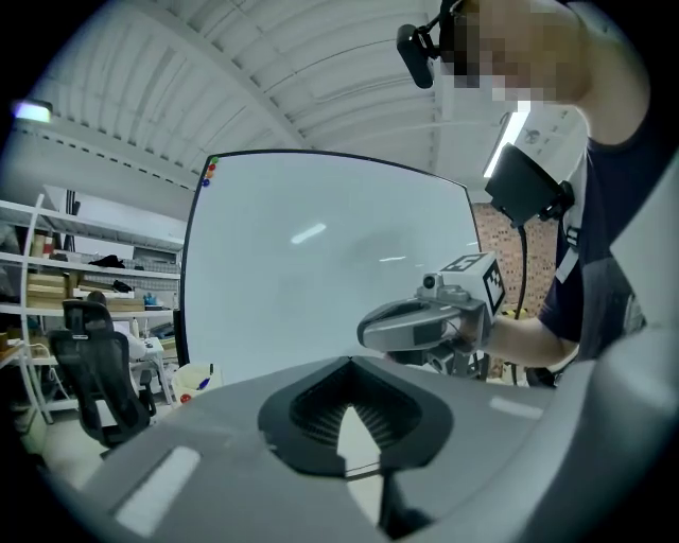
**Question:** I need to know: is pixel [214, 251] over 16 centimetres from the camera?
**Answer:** Yep.

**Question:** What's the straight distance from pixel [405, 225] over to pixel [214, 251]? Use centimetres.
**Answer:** 61.8 centimetres.

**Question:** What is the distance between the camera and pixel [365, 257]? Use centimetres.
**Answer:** 48.5 centimetres.

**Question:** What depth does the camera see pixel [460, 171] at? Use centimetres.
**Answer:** 174.6 centimetres.

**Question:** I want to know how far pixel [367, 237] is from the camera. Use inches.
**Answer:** 19.4 inches.

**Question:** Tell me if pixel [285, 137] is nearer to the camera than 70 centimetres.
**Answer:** Nope.

